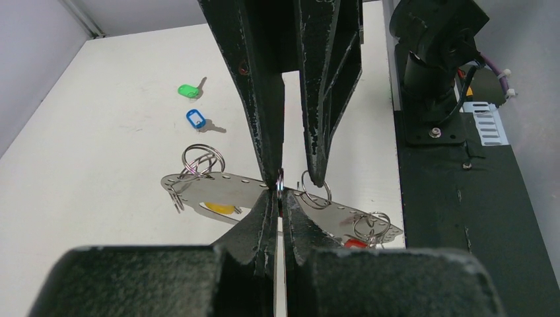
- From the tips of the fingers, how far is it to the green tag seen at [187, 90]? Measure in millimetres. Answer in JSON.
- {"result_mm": 433}
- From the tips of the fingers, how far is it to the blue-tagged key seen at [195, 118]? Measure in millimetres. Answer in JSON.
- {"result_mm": 372}
